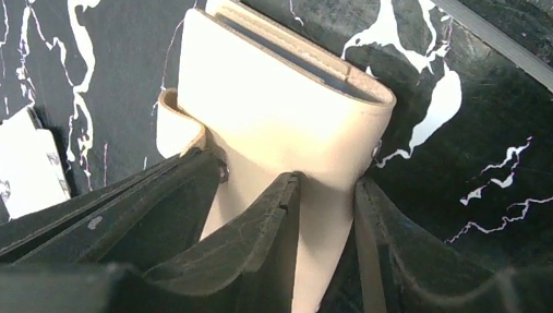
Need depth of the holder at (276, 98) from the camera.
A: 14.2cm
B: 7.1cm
A
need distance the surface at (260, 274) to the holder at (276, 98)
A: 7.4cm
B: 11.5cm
A
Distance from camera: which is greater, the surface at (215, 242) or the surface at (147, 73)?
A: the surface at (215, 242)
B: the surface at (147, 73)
B
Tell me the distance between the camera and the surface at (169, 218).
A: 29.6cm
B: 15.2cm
B
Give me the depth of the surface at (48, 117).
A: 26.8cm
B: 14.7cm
A
